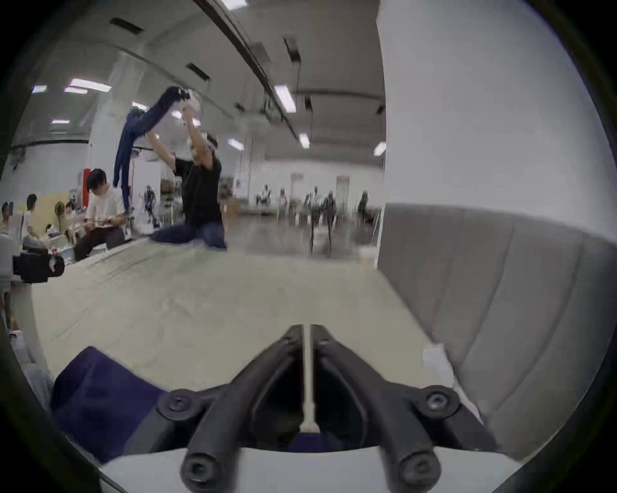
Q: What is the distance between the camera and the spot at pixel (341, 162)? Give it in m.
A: The spot at pixel (341, 162) sits about 8.365 m away.
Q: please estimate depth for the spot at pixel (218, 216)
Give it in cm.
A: The camera is 144.9 cm from the spot at pixel (218, 216).
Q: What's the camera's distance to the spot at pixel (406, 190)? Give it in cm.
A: Looks like 89.4 cm.
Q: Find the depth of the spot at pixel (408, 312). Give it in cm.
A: I'd say 57.5 cm.
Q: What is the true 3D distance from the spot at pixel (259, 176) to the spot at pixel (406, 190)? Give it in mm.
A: I'd say 9017 mm.
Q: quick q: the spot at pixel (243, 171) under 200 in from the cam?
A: No.
